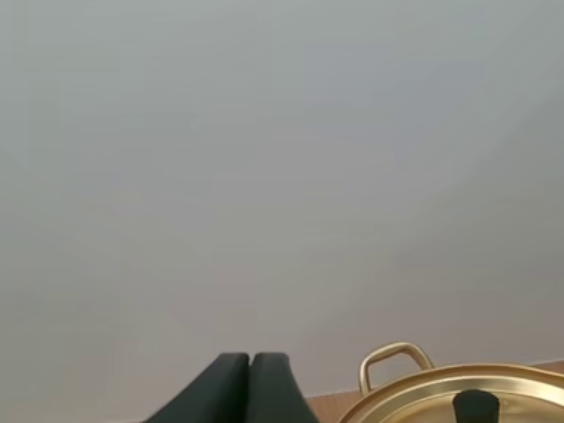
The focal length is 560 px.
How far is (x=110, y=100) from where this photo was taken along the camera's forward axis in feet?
1.471

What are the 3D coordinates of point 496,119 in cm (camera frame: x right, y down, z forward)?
(16.9, -7.3, 43.4)

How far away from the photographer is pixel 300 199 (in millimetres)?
458

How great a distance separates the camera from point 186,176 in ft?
1.509

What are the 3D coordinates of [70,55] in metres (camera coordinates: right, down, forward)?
(-0.162, -0.120, 0.442)

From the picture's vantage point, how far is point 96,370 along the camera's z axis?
505mm

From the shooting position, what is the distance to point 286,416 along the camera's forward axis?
0.090 m

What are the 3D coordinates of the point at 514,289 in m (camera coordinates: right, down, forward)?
(0.200, 0.067, 0.464)

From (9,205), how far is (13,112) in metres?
0.077

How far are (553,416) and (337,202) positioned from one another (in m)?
0.228

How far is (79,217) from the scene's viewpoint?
1.552 feet

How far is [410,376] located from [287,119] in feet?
0.710

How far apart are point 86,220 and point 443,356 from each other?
330 mm

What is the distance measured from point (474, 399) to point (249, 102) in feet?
0.909

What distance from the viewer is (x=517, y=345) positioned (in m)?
0.474

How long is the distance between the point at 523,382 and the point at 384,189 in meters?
0.186

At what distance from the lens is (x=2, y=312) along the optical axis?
49.8 centimetres

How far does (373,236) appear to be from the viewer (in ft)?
1.513
